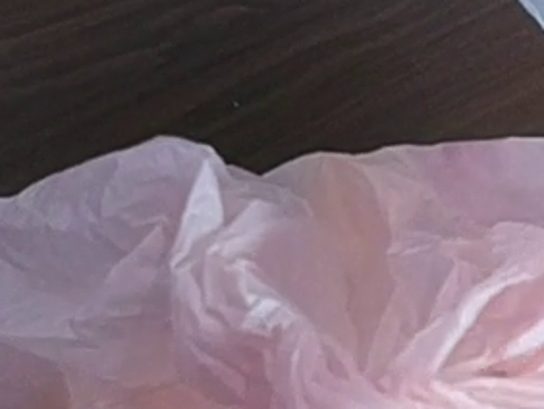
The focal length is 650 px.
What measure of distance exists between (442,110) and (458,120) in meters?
0.01

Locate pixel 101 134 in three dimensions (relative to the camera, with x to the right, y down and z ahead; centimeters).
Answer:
(-9.2, -3.7, 33.9)

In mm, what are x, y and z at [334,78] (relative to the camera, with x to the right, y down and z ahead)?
(41, -84, 425)

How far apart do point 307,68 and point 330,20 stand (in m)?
0.06

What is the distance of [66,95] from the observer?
342 mm

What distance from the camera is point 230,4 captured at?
423 mm

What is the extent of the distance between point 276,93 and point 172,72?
0.07 m

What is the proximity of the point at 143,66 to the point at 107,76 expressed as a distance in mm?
24

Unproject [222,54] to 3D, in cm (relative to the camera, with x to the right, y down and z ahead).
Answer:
(-3.1, -9.3, 39.8)

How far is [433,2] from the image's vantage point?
0.52m

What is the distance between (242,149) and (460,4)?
0.28m

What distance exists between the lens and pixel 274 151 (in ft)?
1.24

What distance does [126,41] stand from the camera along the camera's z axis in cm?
37.6

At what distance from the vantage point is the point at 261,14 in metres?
0.43

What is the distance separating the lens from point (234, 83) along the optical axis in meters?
0.39

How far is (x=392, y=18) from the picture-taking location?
18.95 inches

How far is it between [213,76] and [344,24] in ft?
0.41

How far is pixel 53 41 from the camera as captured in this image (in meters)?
0.35
